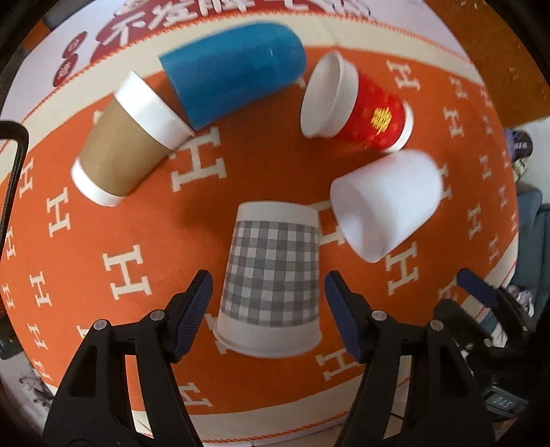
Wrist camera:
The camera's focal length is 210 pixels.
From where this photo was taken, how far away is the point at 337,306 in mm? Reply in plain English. 98 millimetres from the camera.
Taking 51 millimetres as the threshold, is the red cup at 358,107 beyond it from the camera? yes
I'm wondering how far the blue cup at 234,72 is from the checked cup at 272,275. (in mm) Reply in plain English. Around 135 millimetres, point to point.
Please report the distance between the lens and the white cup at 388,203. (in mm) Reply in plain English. That's 124 millimetres.
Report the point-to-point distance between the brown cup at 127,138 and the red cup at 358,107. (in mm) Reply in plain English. Close to 153 millimetres.
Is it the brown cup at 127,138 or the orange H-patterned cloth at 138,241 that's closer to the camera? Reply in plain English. Closer: the brown cup
